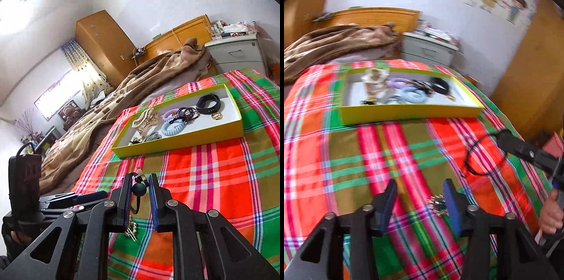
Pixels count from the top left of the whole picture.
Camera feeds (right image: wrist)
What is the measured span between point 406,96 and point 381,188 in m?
0.186

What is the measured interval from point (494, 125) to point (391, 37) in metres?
0.885

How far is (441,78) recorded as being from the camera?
0.340m

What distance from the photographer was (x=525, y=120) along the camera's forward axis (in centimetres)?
71.9

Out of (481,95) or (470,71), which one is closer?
(481,95)

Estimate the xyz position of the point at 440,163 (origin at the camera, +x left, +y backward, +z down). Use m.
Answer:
(-0.023, -0.178, 0.031)

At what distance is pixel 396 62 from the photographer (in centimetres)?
36.7

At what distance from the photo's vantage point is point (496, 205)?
0.512ft

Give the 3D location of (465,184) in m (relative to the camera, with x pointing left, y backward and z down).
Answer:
(-0.057, -0.166, 0.060)

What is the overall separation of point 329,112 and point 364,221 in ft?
0.626

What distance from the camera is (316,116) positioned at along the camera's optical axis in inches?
6.30

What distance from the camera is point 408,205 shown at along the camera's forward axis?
0.423ft

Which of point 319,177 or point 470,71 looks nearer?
point 319,177

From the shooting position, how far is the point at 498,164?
215 mm

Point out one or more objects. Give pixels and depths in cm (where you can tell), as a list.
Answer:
- wooden wardrobe (540, 75)
- yellow-rimmed tray (409, 112): 20.1 cm

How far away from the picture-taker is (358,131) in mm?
168

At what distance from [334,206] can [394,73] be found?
0.955 feet

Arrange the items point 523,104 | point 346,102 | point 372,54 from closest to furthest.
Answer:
point 346,102 < point 372,54 < point 523,104
